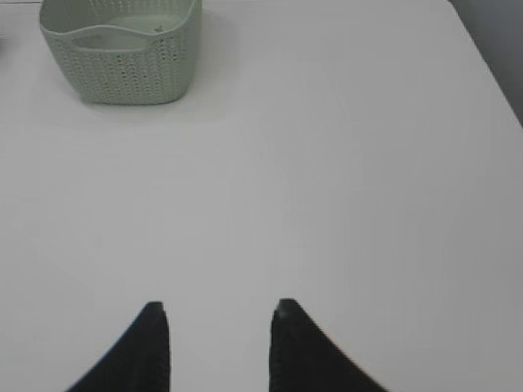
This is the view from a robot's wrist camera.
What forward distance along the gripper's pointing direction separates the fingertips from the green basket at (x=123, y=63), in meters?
approx. 0.386 m
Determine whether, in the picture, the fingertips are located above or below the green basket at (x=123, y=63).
below
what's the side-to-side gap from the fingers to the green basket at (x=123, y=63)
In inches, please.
left 3.3 in
